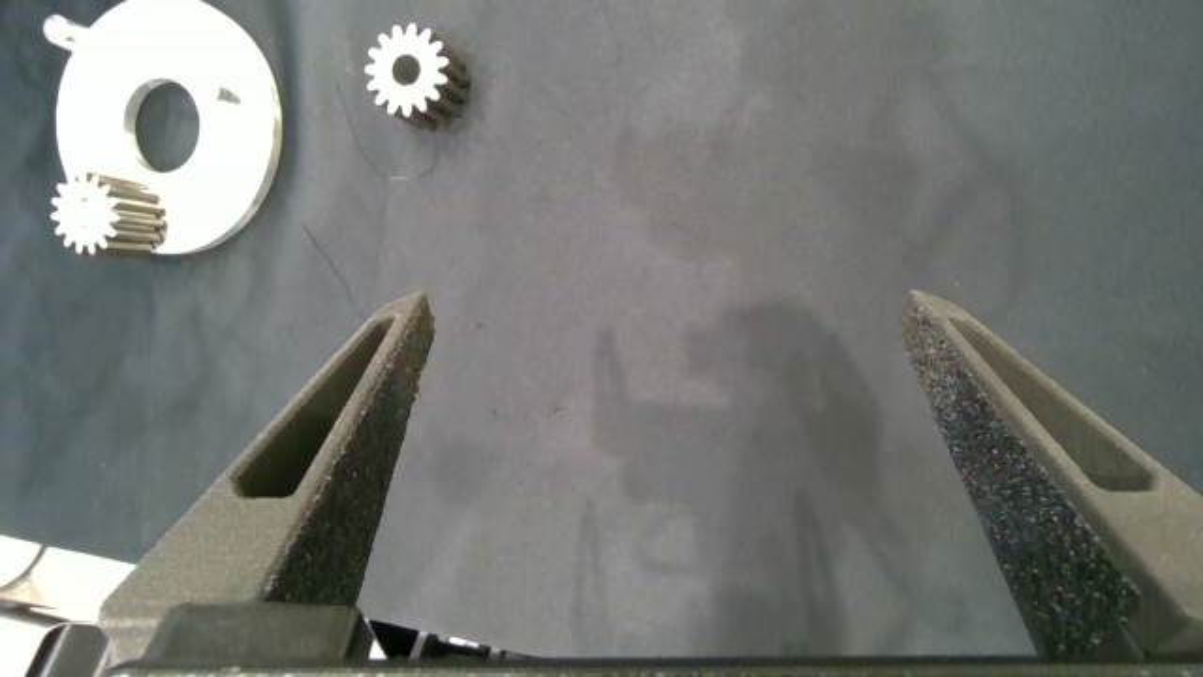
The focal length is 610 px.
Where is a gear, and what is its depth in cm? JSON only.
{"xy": [420, 83], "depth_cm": 28.0}
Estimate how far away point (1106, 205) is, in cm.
25.0
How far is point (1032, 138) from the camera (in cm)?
25.4
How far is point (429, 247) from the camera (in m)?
0.311
